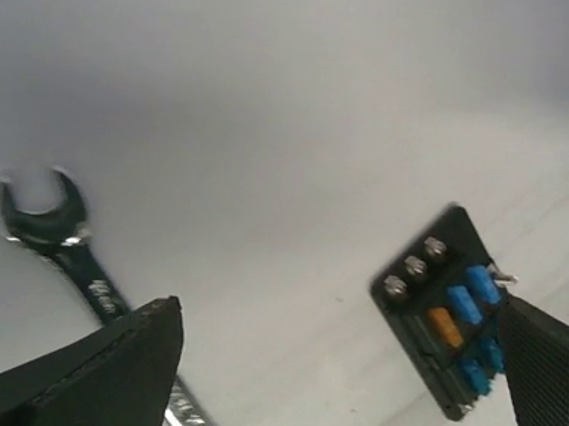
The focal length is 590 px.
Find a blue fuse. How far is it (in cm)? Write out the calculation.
Position in the image: (463, 306)
Edges: (452, 286), (475, 325)
Size in pixels = √((475 - 452)² + (325 - 286)²) = 45 px
Physical size ≈ 2.1 cm
Depth = focal length · physical size / size in pixels = 590 · 2.1 / 45 = 27.5 cm
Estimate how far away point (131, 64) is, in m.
0.21
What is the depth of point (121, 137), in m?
0.21
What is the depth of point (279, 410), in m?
0.24
